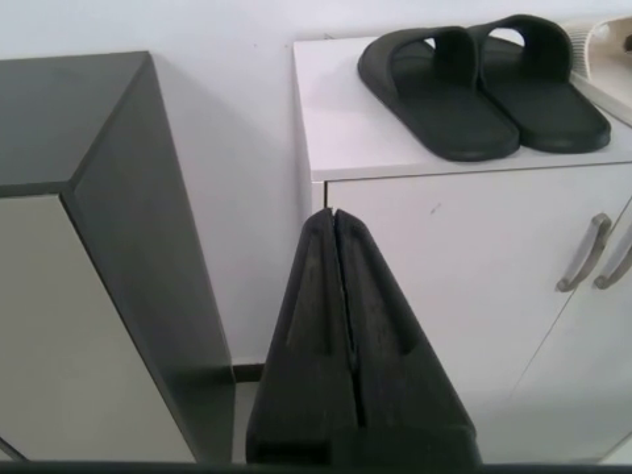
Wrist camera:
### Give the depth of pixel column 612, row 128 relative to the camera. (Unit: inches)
11.0 in

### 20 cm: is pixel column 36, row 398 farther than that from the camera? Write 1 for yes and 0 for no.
1

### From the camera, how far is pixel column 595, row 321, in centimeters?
38.8 cm

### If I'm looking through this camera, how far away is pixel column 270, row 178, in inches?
21.6 in

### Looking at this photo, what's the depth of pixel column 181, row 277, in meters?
0.508 m

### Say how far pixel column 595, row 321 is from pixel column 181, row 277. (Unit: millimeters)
429 mm

